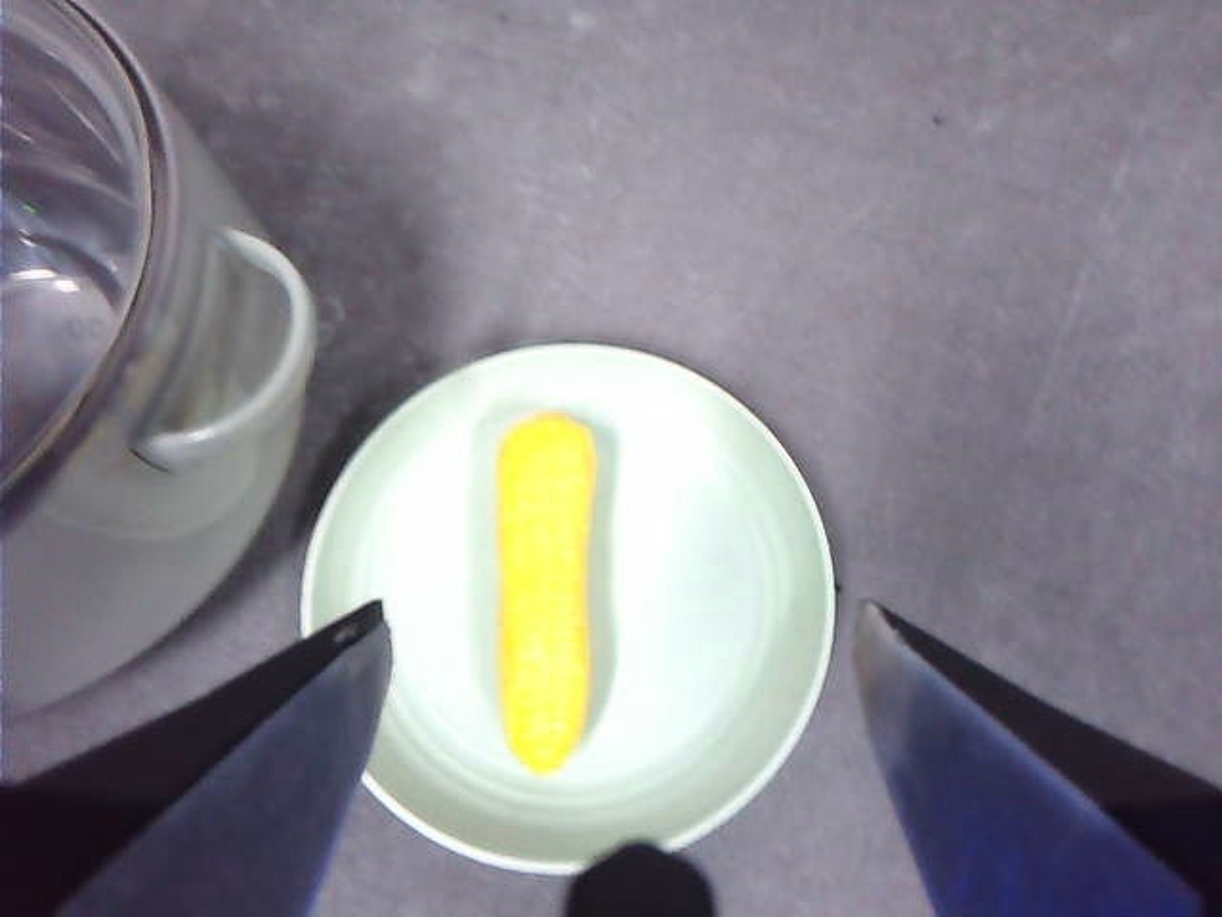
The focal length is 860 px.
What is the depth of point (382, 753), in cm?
31.6
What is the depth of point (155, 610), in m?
0.289
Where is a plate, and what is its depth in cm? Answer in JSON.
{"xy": [736, 575], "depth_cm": 35.1}
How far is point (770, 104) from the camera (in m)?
0.432
